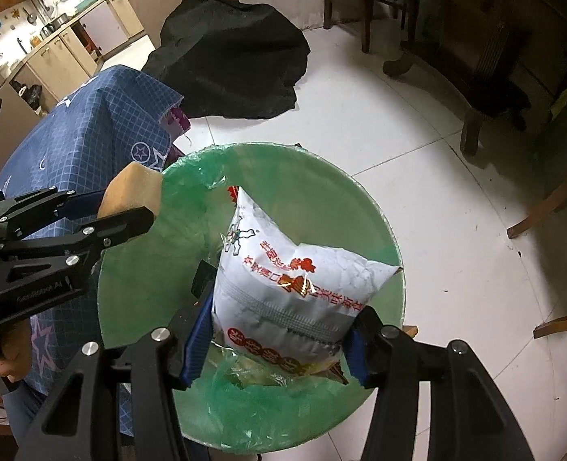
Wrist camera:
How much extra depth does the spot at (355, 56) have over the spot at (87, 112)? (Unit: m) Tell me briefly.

Something like 0.727m.

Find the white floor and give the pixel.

(415, 128)

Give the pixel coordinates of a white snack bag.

(293, 282)

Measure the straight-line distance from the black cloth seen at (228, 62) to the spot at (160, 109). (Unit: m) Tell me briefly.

~0.558m

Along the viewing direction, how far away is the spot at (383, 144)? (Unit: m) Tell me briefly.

Looks like 0.751m.

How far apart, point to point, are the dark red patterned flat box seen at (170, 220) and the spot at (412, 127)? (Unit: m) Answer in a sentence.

This image doesn't seem to have a dark red patterned flat box in it.

